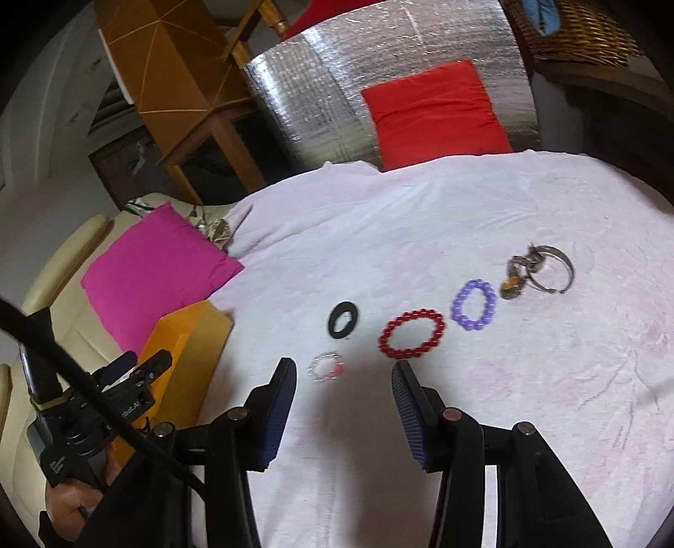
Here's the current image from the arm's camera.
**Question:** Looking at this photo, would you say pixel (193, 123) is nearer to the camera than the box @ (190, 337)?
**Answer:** No.

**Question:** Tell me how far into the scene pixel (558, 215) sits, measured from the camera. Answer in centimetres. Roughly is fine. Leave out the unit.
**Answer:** 27

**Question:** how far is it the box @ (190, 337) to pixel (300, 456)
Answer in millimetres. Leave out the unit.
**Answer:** 227

